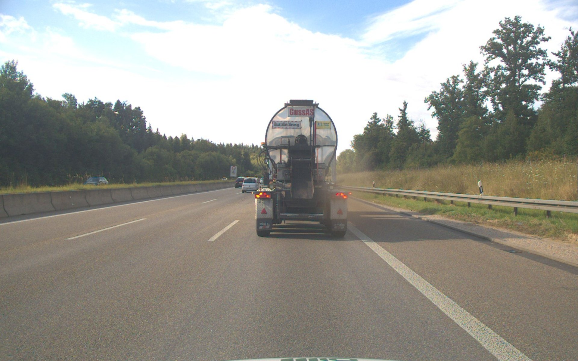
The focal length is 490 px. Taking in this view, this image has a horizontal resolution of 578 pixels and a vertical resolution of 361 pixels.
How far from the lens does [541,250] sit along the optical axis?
10.6 m

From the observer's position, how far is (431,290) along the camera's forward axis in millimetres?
6776

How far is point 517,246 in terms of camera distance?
38.1 ft

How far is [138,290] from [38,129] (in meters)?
64.8

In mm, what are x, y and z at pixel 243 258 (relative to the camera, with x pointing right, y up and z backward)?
(-960, -1483, -9317)

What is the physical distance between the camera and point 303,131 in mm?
13150

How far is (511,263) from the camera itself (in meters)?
9.11

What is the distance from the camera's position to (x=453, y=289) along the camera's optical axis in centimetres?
692

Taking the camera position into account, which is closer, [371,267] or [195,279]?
[195,279]

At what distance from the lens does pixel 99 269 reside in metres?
7.99

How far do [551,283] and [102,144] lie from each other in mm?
78861

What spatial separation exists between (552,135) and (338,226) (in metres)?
71.2

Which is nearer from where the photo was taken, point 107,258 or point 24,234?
point 107,258

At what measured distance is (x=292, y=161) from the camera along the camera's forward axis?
42.3ft

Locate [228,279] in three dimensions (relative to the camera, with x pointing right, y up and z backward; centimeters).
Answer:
(-99, -146, -733)

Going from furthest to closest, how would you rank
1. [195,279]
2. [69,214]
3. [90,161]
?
[90,161] > [69,214] > [195,279]

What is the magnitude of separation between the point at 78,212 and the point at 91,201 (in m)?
4.66

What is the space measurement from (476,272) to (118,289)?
5.71 meters

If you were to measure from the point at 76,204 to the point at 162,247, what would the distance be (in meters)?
14.3

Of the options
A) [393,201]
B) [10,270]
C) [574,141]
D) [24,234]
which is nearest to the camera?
[10,270]

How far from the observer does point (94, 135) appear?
236 feet

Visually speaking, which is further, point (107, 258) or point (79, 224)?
point (79, 224)

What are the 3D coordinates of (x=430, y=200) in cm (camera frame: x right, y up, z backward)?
(761, -119, -2698)
